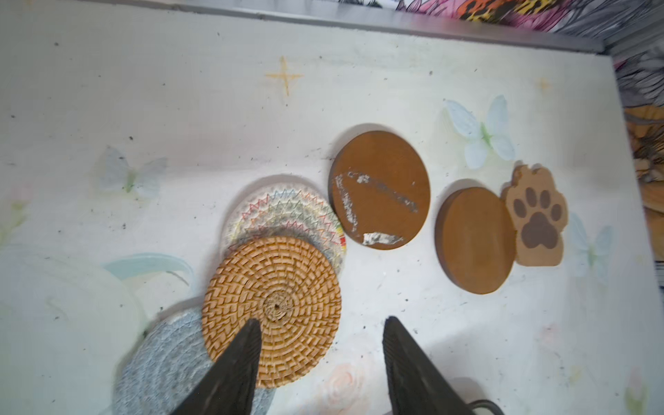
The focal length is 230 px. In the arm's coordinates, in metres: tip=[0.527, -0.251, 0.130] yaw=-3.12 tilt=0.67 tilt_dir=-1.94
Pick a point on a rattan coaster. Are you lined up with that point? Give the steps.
Rattan coaster: at (275, 284)
Where the gripper would land if it went straight down: (285, 286)
Error right in the image ≈ -0.008 m
Error up in the image ≈ 0.002 m
Image right, in the arm's axes = (cos(yaw), sin(yaw)) = (cos(-3.12), sin(-3.12)) = (-1.000, -0.022)
Image up, in the arm's axes = (-sin(yaw), cos(yaw)) = (0.022, -1.000)
Move = error right × image right + error up × image up = -0.008 × (-1.000, -0.022) + 0.002 × (0.022, -1.000) = (0.008, -0.002) m
New position = tip + move = (0.527, -0.251) + (0.008, -0.002) = (0.535, -0.253) m
Distance to move = √(0.008² + (-0.002)²) = 0.008 m
Lined up (within 0.02 m)? 0.008 < 0.02, so yes
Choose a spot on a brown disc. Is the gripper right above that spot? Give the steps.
Brown disc: at (379, 179)
Where the gripper would land if it went straight down: (285, 286)
Error right in the image ≈ 0.089 m
Error up in the image ≈ 0.089 m
Image right, in the arm's axes = (cos(yaw), sin(yaw)) = (cos(-3.12), sin(-3.12)) = (-1.000, -0.022)
Image up, in the arm's axes = (-sin(yaw), cos(yaw)) = (0.022, -1.000)
Move = error right × image right + error up × image up = 0.089 × (-1.000, -0.022) + 0.089 × (0.022, -1.000) = (-0.087, -0.091) m
New position = tip + move = (0.527, -0.251) + (-0.087, -0.091) = (0.440, -0.342) m
Distance to move = √((-0.087)² + (-0.091)²) = 0.126 m
Lined up (within 0.02 m)? 0.126 ≥ 0.02, so no
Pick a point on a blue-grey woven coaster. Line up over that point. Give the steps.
Blue-grey woven coaster: at (169, 365)
Where the gripper would land if it went straight down: (285, 286)
Error right in the image ≈ -0.079 m
Error up in the image ≈ -0.047 m
Image right, in the arm's axes = (cos(yaw), sin(yaw)) = (cos(-3.12), sin(-3.12)) = (-1.000, -0.022)
Image up, in the arm's axes = (-sin(yaw), cos(yaw)) = (0.022, -1.000)
Move = error right × image right + error up × image up = -0.079 × (-1.000, -0.022) + (-0.047) × (0.022, -1.000) = (0.078, 0.049) m
New position = tip + move = (0.527, -0.251) + (0.078, 0.049) = (0.605, -0.202) m
Distance to move = √(0.078² + 0.049²) = 0.092 m
Lined up before the move (within 0.02 m)? 0.092 ≥ 0.02, so no
